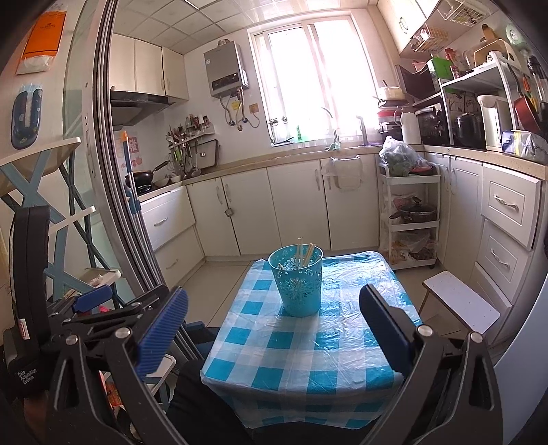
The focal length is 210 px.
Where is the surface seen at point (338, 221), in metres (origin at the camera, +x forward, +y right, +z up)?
(1.412, 0.446, 0.050)

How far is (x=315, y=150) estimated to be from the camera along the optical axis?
5.601 ft

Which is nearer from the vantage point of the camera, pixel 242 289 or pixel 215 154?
pixel 242 289

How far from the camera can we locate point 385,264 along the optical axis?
62.5 centimetres

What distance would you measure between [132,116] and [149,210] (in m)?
0.979

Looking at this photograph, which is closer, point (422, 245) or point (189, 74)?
point (422, 245)

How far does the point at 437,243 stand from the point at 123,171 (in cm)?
252.0

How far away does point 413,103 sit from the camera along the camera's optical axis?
1146mm

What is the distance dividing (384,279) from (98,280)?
2.485ft

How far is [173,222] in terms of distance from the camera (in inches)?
56.85

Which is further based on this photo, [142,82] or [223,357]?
[142,82]

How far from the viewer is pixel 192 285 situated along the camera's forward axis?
5.067 feet

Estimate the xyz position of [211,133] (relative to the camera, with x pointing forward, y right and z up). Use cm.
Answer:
(186.2, -61.8, 94.6)

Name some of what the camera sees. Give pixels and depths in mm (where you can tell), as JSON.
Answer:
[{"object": "white stool", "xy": [462, 301]}, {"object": "blue-and-white checked cover", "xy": [301, 346], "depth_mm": 416}, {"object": "teal perforated utensil holder", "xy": [297, 282], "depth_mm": 461}]

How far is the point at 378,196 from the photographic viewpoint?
49.93 inches

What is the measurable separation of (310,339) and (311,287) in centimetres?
12.4

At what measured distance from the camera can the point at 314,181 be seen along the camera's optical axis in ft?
4.436

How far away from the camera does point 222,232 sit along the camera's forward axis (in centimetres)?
168.7
